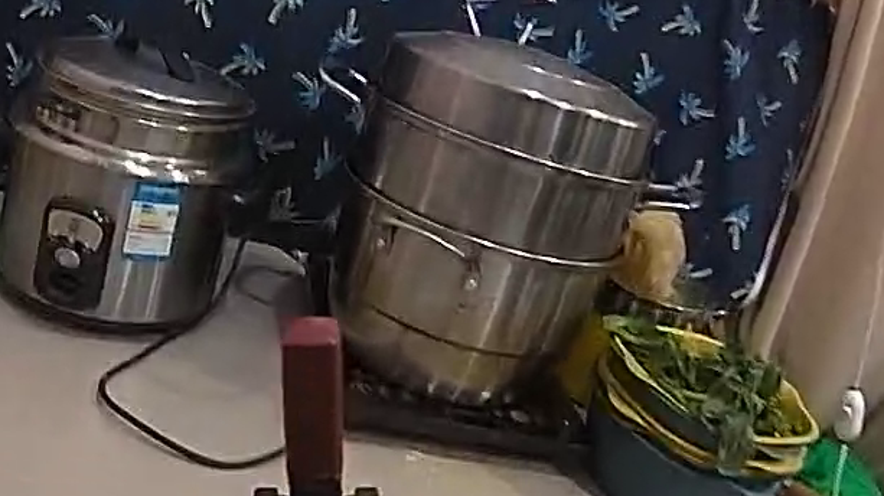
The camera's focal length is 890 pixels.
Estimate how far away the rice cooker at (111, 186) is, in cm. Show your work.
Actual size ≈ 22.4 cm
Endpoints: (10, 165), (229, 212)
Apparent size = √((229 - 10)² + (212 - 165)²) = 224 px
Depth = focal length · actual size / apparent size = 890 · 22.4 / 224 = 89.0 cm
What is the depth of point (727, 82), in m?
1.05
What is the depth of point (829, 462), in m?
1.10
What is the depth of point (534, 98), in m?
0.73
